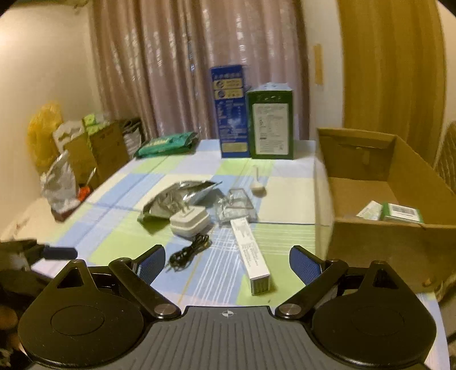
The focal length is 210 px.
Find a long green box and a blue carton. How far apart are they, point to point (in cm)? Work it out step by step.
Long green box: at (270, 102), depth ~ 51.1 cm
Blue carton: at (230, 86), depth ~ 51.7 cm
Gap across the image ~ 11.4 cm
Depth gap = 51.7 - 51.1 = 0.6 cm
Distance = sqrt(gap across the image**2 + depth gap**2) = sqrt(11.4**2 + 0.6**2) = 11.4 cm
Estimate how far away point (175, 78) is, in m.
1.401
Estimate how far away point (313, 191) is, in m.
0.449
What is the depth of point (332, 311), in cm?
5.2
